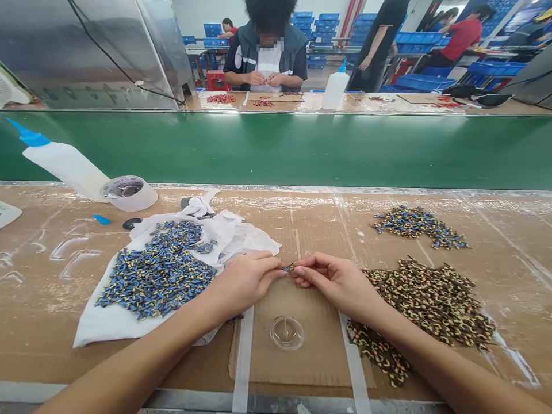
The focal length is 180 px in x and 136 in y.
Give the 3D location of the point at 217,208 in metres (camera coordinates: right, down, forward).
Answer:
(-0.126, 0.004, 0.378)

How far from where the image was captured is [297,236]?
0.346 m

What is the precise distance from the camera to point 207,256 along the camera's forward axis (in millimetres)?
290

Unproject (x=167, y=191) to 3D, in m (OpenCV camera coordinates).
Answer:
(-0.255, -0.049, 0.406)

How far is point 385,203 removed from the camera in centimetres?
42.6

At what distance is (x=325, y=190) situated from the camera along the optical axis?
449 millimetres

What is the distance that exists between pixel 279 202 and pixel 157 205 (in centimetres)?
26.6

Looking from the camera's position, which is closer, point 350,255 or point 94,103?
point 350,255

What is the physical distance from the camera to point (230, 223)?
325mm

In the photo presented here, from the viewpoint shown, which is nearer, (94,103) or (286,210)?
(286,210)

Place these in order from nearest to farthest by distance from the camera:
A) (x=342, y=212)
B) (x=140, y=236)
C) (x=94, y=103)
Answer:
(x=140, y=236)
(x=342, y=212)
(x=94, y=103)

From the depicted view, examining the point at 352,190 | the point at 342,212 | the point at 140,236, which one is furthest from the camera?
the point at 352,190

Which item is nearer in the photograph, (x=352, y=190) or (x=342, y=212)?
(x=342, y=212)

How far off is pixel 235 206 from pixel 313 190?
0.193 meters

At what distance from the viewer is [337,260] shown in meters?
0.252

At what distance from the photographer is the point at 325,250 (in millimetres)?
331

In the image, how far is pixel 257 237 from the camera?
32.5 cm

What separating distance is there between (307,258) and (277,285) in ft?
0.240

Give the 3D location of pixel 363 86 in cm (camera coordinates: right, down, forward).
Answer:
(98.2, -180.8, 215.6)

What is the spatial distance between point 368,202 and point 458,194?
0.237 metres

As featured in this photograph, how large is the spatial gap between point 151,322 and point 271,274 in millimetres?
178

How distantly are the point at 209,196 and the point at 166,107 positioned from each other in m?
0.744

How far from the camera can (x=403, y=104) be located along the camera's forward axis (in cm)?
94.0
